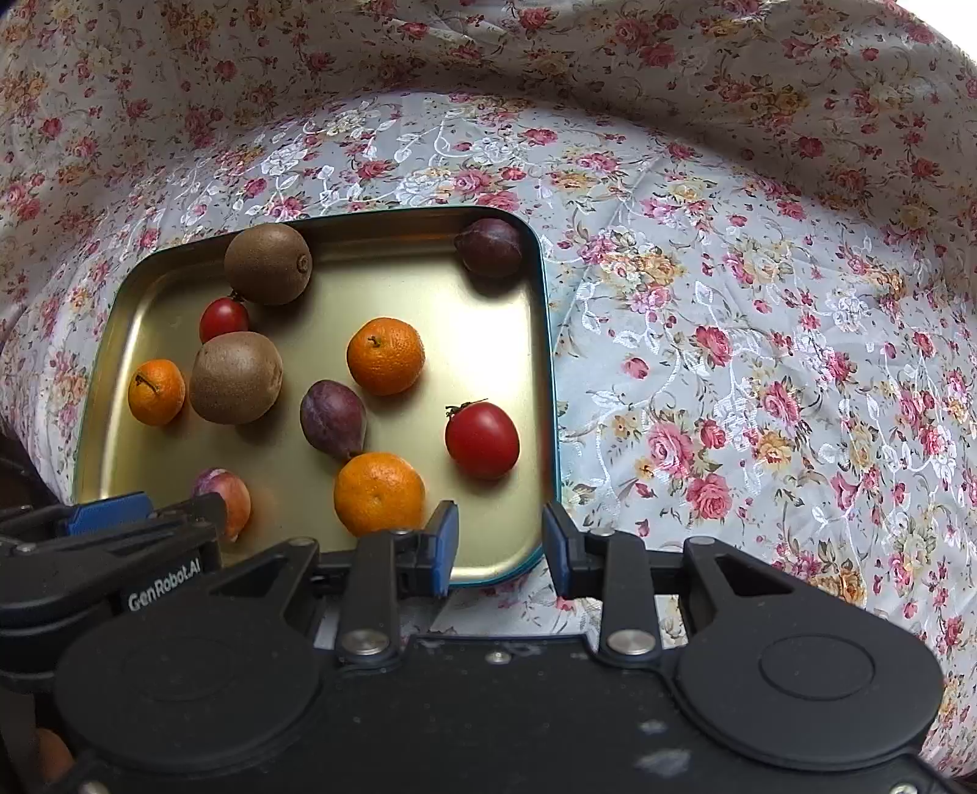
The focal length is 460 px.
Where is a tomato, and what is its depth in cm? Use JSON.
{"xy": [480, 433], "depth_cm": 21.4}
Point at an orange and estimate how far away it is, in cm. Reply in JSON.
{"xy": [378, 491], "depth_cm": 19.5}
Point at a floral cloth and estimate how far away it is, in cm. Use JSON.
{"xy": [758, 249], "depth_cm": 28.8}
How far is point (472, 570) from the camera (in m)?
0.22
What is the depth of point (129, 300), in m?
0.26
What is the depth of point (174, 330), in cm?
26.7
